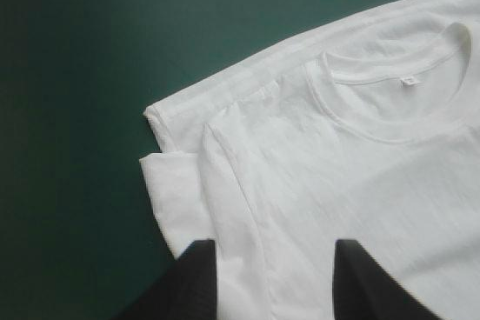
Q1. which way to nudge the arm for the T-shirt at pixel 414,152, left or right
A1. Right

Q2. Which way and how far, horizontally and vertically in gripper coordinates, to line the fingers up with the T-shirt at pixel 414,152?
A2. 134mm right, 70mm down

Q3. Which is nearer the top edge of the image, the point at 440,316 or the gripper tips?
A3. The gripper tips

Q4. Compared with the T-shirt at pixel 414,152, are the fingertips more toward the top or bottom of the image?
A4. Bottom

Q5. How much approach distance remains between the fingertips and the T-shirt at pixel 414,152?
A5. 283mm

